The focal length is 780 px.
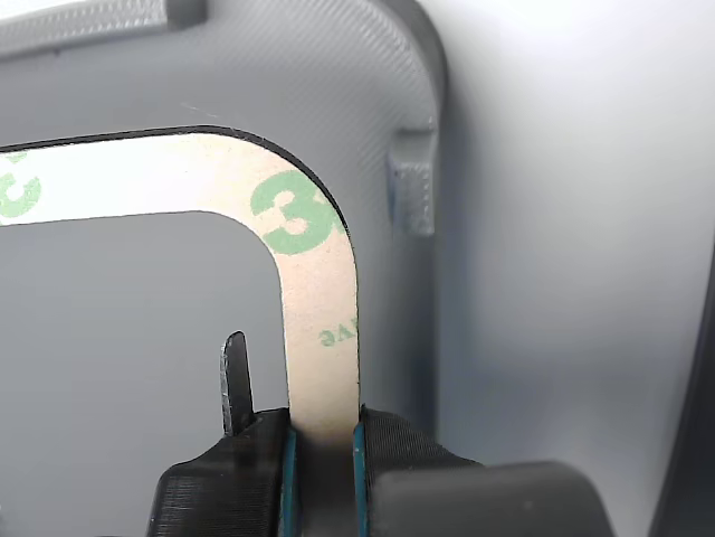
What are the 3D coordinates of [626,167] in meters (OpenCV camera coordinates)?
(0.067, -0.031, 0.191)

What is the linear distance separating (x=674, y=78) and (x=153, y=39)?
0.419ft

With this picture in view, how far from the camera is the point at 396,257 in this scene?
153mm

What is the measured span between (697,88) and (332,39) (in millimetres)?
102

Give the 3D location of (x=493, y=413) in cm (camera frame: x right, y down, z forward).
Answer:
(3.8, 3.9, 23.2)

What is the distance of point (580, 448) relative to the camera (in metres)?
0.235

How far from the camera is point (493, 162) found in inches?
7.73

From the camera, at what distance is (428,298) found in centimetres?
15.6

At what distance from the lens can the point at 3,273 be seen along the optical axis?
0.174 m

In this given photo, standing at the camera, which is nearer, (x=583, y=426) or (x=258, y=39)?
(x=258, y=39)

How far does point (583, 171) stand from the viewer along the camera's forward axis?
194 millimetres

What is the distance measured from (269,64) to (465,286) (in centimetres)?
9.7

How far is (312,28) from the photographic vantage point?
134 mm

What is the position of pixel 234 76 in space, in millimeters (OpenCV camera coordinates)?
(-26, -40, 141)

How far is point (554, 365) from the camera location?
22.2 centimetres

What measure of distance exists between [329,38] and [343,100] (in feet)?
0.041

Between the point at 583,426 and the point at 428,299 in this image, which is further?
the point at 583,426

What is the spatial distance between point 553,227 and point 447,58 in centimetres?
5.4

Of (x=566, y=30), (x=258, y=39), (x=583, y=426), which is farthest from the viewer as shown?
(x=583, y=426)

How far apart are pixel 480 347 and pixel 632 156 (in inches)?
2.82

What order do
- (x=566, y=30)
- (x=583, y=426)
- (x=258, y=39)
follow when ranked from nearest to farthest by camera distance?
1. (x=258, y=39)
2. (x=566, y=30)
3. (x=583, y=426)

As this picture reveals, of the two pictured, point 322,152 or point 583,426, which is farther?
point 583,426

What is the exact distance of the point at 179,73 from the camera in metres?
0.142
